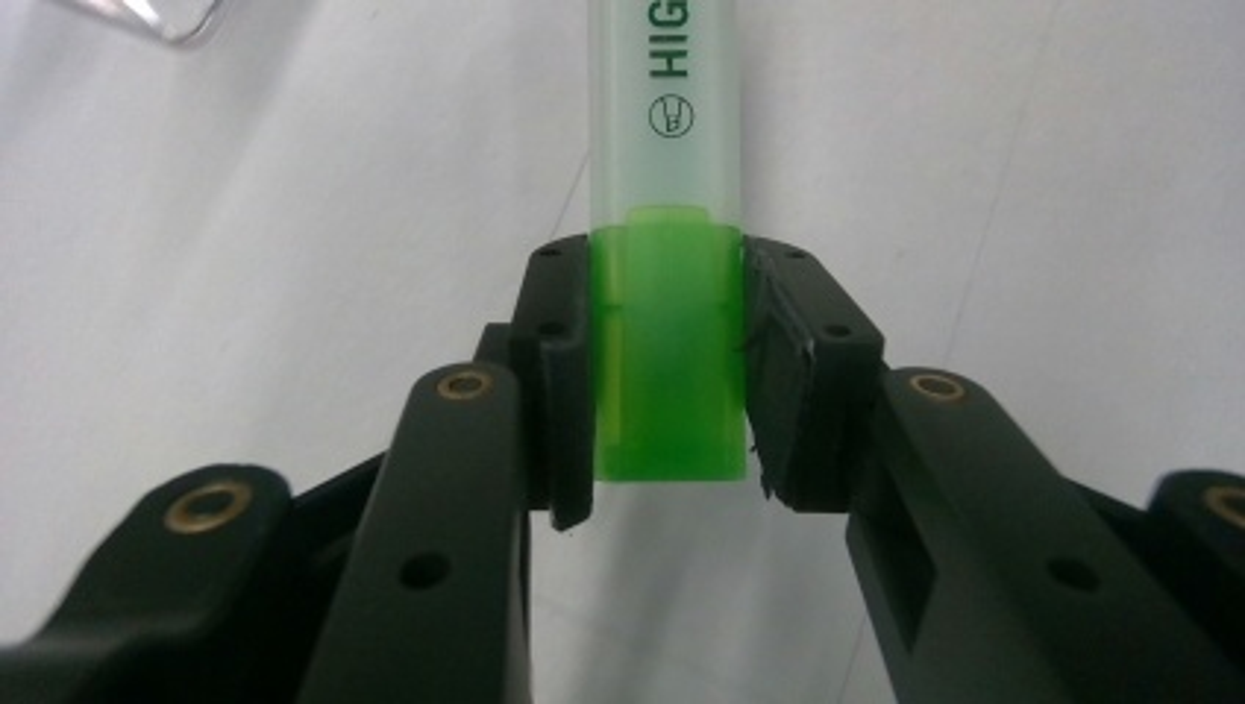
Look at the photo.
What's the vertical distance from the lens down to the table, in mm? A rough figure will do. ~142 mm
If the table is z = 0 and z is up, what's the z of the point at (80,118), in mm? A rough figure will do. ~0 mm
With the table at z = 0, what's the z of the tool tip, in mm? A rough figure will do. ~37 mm
